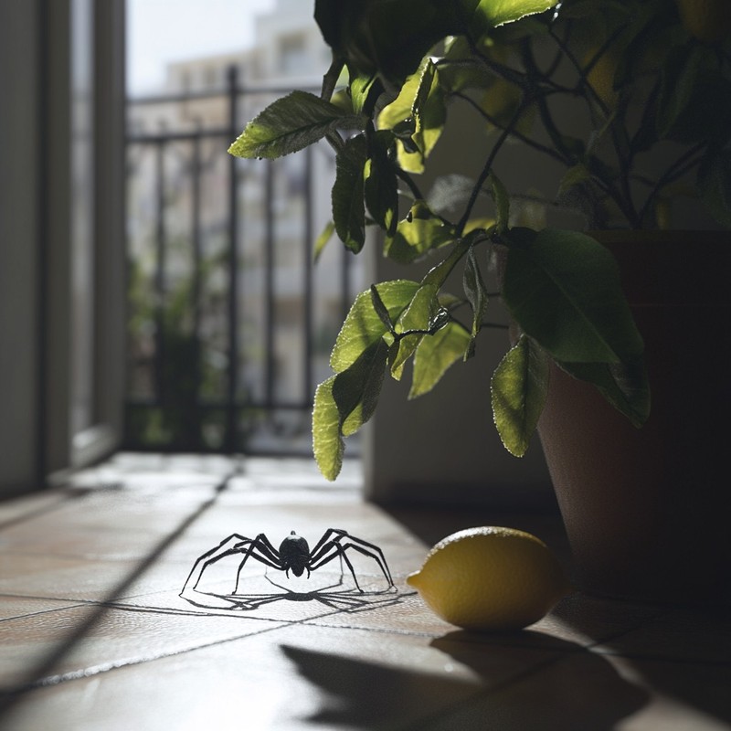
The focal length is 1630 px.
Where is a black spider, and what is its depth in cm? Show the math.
Pixel: (289, 554)
Endpoints: (195, 561), (382, 552)
Size in the image = √((382 − 195)² + (561 − 552)²) = 187 px
Physical size ≈ 10.9 cm
Depth = focal length × physical size / size in the image = 1630 × 10.9 / 187 = 95.0 cm
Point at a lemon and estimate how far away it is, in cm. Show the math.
Pixel: (491, 579)
Endpoints: (407, 577), (566, 579)
Size in the image = √((566 − 407)² + (579 − 577)²) = 159 px
Physical size ≈ 8.0 cm
Depth = focal length × physical size / size in the image = 1630 × 8.0 / 159 = 82.0 cm
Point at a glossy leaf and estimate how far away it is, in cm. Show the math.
Pixel: (568, 298)
Endpoints: (512, 230), (627, 362)
Size in the image = √((627 − 512)² + (362 − 230)²) = 175 px
Physical size ≈ 8.6 cm
Depth = focal length × physical size / size in the image = 1630 × 8.6 / 175 = 80.1 cm
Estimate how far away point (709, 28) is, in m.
0.880
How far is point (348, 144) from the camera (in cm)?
88.2
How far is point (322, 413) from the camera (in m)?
0.913
